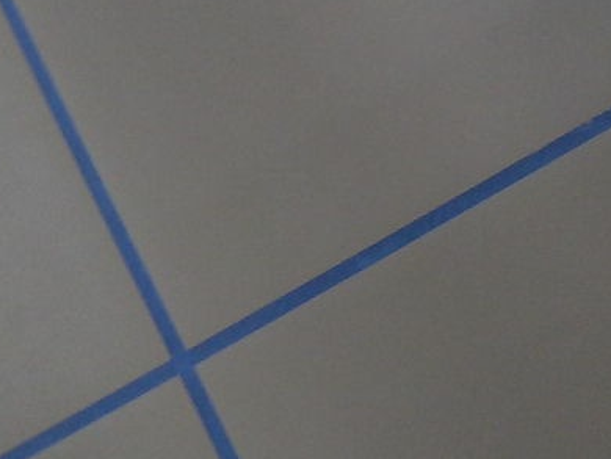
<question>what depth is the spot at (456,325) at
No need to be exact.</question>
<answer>Around 0.39m.</answer>
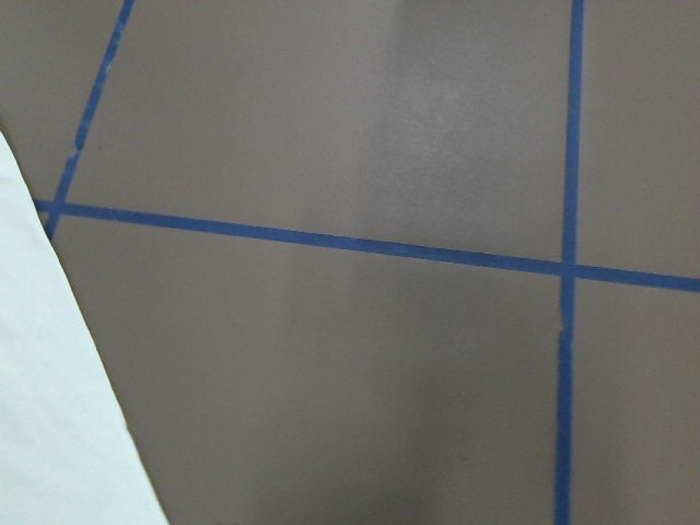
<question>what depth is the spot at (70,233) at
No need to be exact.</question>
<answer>Around 0.40m.</answer>
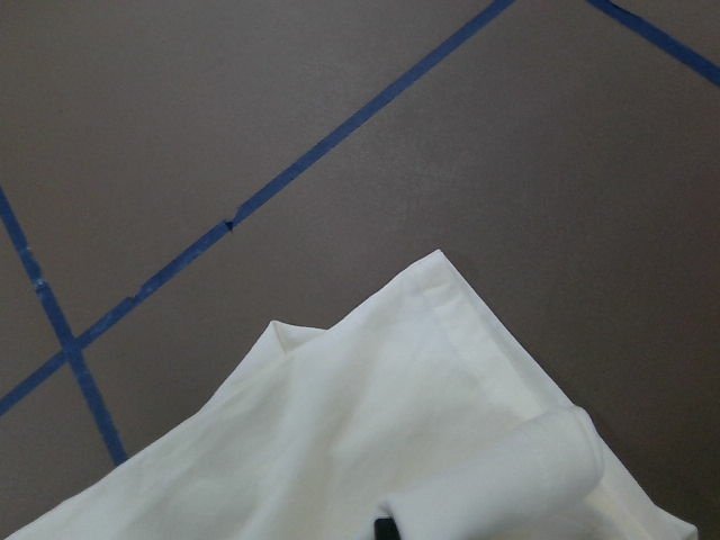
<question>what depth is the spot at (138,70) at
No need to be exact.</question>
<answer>Around 0.40m.</answer>
